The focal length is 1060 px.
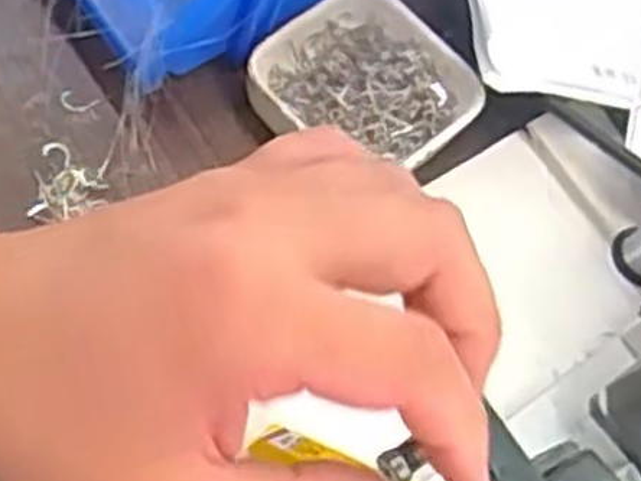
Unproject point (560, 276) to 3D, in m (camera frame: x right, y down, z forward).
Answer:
(0.102, 0.015, 0.477)

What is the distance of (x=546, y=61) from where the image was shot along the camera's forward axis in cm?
47.6

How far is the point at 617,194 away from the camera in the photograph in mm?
486

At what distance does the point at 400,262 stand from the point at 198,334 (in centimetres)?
4.9

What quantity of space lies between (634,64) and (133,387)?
335mm

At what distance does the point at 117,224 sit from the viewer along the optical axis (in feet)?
0.841

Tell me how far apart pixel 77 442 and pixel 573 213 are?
11.65 inches

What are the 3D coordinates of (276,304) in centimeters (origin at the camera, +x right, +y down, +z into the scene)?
(-1.0, 1.3, 22.9)

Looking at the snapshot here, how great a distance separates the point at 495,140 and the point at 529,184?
2.4cm

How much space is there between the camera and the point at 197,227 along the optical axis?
0.244 metres

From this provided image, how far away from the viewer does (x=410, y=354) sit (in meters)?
0.235

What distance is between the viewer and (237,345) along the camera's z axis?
0.229 metres

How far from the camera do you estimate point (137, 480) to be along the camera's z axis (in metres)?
0.249

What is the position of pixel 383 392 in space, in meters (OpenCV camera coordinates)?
(0.013, 0.032, 0.233)

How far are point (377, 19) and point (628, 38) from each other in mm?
119

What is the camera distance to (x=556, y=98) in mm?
461

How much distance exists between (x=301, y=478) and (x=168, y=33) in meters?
0.211

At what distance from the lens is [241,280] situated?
0.230 metres
